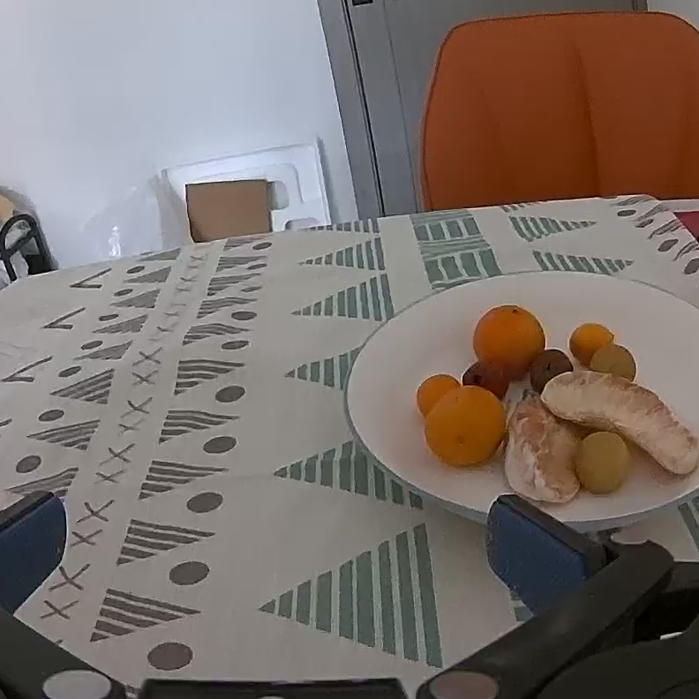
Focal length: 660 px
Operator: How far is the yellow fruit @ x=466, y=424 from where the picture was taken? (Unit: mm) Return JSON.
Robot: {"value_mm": 296}
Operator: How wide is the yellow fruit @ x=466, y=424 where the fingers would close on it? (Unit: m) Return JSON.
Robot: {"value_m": 0.037}
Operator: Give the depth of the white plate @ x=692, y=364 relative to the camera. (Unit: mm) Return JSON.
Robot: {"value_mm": 298}
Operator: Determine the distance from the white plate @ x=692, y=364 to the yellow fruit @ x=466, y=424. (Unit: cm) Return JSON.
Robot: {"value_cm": 13.4}
